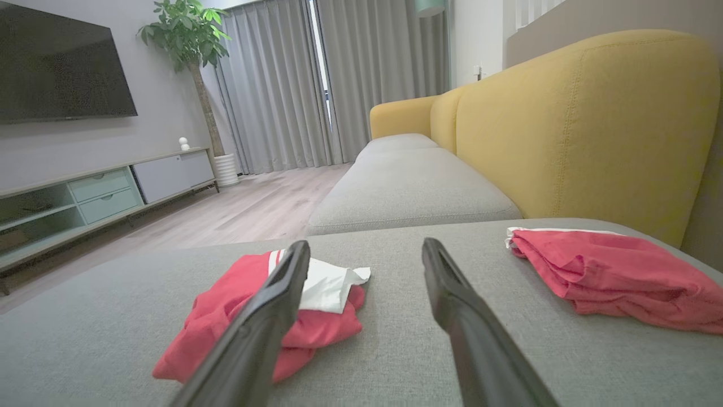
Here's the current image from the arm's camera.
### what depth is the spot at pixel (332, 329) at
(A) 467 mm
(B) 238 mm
(B)

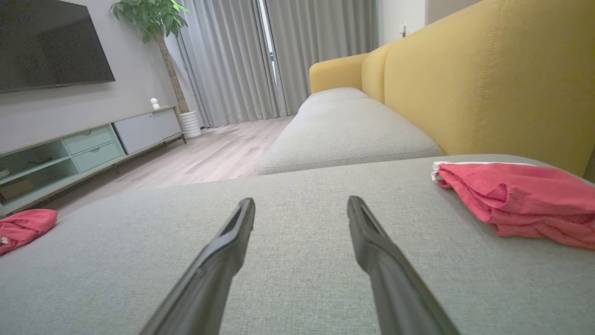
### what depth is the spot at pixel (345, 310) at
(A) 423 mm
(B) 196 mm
(B)

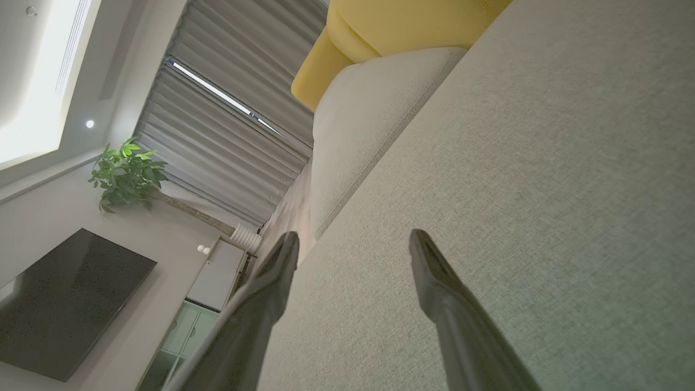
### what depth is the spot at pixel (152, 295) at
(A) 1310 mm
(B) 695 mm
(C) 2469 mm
(C)

